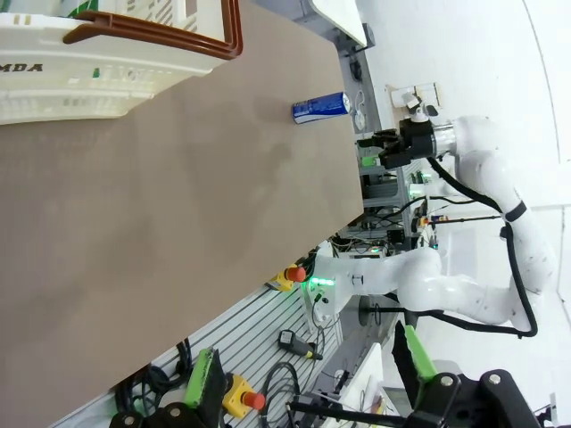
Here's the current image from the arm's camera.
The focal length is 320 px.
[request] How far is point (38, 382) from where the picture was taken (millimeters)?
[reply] 263 millimeters
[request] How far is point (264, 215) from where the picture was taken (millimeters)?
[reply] 730 millimeters
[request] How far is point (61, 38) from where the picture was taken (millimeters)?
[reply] 142 millimeters
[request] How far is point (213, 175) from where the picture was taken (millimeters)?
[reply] 578 millimeters
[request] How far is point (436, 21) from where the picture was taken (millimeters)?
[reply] 3121 millimeters
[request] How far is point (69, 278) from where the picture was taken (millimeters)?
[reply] 325 millimeters
